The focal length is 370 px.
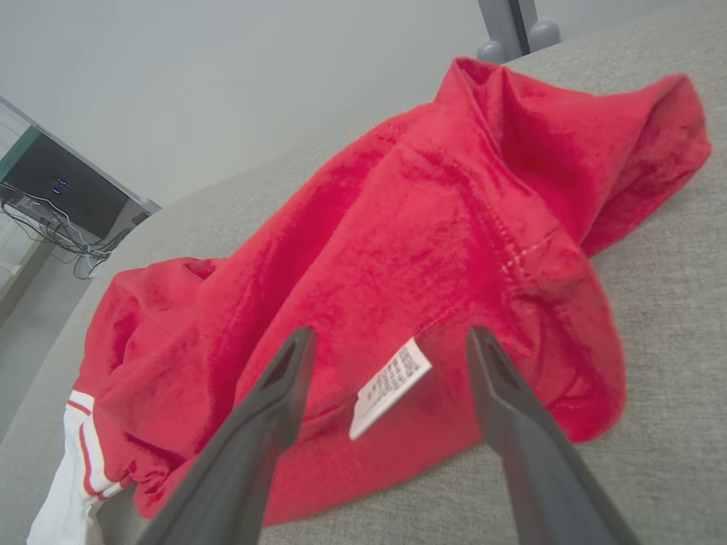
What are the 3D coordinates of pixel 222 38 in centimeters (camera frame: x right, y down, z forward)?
(-22.6, -37.3, 63.2)

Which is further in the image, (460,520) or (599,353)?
(460,520)

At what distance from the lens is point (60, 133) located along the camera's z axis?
2.989 ft

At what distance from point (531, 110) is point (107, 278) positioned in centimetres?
52.3

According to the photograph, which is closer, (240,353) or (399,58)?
(240,353)

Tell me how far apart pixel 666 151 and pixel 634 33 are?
16.3 centimetres

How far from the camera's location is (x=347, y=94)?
2.175 ft

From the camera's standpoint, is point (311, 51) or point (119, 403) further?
point (311, 51)

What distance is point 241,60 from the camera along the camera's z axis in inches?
25.90

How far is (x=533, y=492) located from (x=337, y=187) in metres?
0.11

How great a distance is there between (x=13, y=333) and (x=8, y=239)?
2.037ft

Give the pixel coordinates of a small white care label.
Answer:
(390, 387)

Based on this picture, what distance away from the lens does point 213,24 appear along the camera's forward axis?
0.62 meters

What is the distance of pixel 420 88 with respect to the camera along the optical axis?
24.48 inches

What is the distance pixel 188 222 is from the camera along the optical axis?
424mm

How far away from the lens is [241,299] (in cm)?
14.1

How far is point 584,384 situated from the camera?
0.10m

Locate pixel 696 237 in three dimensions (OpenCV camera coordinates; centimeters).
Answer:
(11.8, -1.3, 12.5)
